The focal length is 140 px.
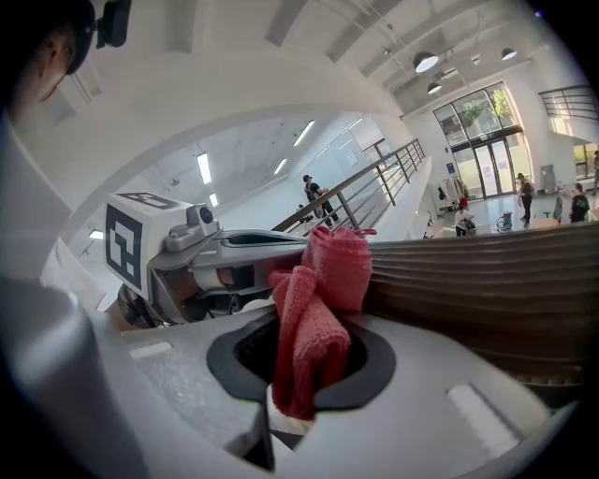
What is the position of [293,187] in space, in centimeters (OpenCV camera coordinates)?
(-55.2, -240.1, 679.8)

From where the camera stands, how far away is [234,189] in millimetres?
5525

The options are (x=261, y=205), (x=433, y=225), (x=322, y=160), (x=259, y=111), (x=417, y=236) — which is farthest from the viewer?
(x=261, y=205)

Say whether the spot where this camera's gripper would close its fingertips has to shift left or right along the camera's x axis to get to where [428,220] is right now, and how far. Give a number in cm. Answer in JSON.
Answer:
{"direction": "right", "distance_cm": 348.2}

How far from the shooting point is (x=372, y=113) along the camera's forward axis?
273.5 cm

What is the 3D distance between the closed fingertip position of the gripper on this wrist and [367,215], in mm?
2001

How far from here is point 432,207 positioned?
5.237 meters

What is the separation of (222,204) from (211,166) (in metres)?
1.947

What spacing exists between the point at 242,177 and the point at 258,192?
0.973 meters

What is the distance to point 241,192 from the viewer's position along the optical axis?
18.583 feet

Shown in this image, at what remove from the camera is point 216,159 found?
3557mm

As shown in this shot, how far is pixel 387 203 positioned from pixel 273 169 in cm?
557.6

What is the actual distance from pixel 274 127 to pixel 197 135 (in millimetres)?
3877

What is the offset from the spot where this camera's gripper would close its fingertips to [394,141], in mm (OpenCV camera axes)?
(2694, -2872, 3248)

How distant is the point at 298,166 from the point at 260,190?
81.15 inches

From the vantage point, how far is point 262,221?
602.1cm

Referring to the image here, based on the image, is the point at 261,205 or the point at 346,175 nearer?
the point at 346,175

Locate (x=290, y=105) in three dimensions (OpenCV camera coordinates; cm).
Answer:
(-16.3, -152.7, 130.2)

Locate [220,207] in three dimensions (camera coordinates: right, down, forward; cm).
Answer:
(-348.1, -118.8, 529.8)

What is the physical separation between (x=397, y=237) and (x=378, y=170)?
3.954 ft

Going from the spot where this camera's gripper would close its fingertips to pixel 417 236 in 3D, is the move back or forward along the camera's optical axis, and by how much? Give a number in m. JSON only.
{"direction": "forward", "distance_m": 2.798}

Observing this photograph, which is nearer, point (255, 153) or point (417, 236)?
point (417, 236)

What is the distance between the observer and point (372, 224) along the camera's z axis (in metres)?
1.975

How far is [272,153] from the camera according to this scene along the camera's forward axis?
5475 mm

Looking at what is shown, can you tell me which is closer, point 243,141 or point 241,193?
point 243,141

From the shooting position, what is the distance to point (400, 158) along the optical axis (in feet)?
9.281

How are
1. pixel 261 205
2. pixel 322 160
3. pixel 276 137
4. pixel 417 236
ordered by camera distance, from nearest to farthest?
pixel 417 236 < pixel 276 137 < pixel 322 160 < pixel 261 205
